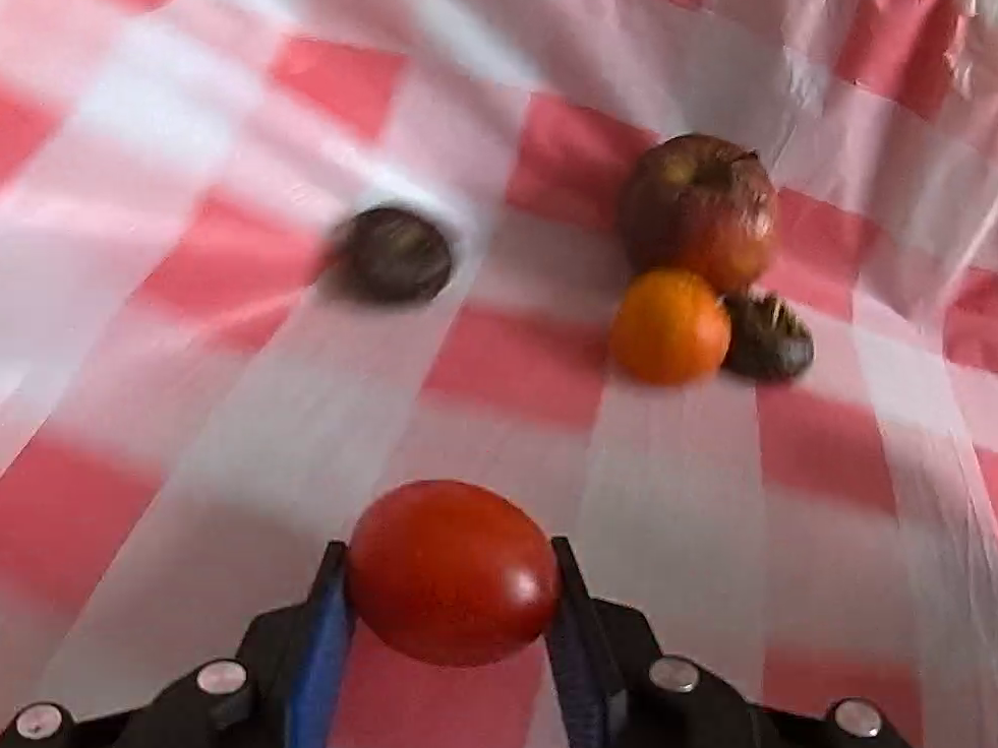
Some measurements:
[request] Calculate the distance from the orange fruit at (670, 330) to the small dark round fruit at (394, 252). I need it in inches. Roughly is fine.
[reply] It's about 4 in.
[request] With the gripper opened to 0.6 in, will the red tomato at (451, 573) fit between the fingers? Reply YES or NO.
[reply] NO
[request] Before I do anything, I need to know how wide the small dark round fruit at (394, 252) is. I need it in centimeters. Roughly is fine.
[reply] Close to 4 cm.
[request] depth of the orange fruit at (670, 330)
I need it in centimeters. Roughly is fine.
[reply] Roughly 19 cm from the viewpoint.
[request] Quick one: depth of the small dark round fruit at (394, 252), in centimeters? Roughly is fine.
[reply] Estimated at 21 cm.
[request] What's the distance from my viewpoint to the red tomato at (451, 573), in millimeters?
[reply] Roughly 101 mm.
